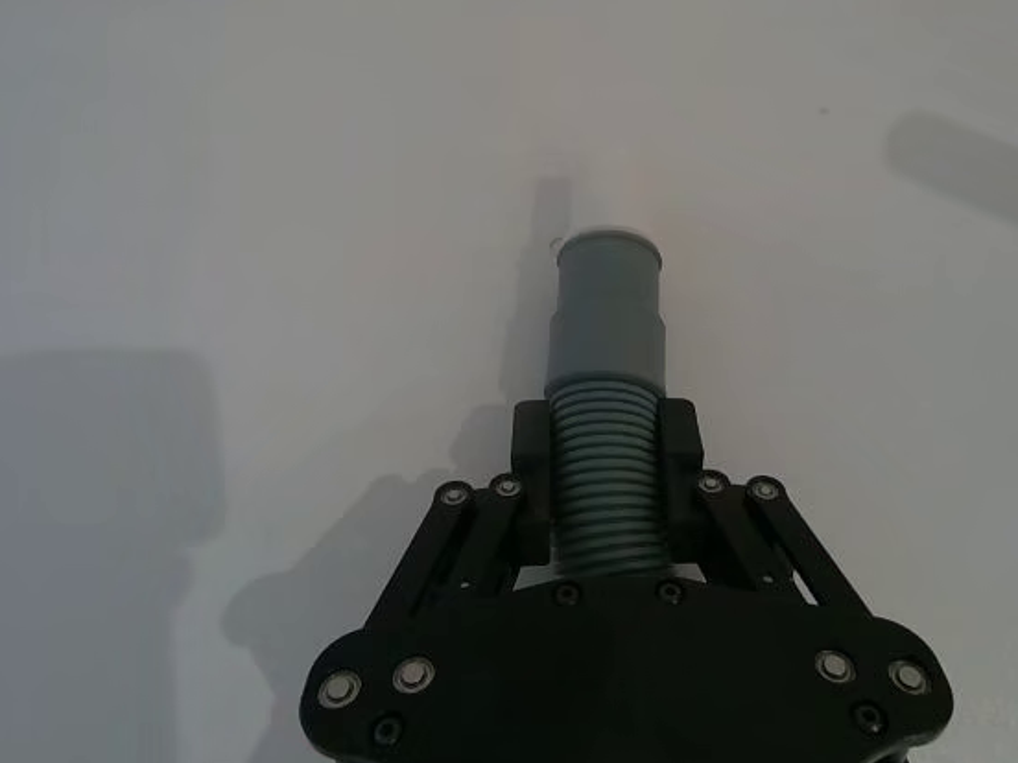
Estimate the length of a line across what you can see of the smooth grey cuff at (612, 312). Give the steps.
Real size ≈ 2.3 cm
Opposite edges: (556, 312), (659, 312)
Apparent size = 659 - 556 = 103 px
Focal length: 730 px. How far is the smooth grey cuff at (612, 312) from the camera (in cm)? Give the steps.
Depth = focal length * real size / apparent size = 730 * 2.3 / 103 = 16.3 cm
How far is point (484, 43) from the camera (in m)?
0.216
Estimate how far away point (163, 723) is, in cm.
13.7
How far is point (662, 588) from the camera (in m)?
0.107
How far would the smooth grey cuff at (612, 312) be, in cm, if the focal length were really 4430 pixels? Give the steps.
Depth = focal length * real size / apparent size = 4430 * 2.3 / 103 = 98.9 cm
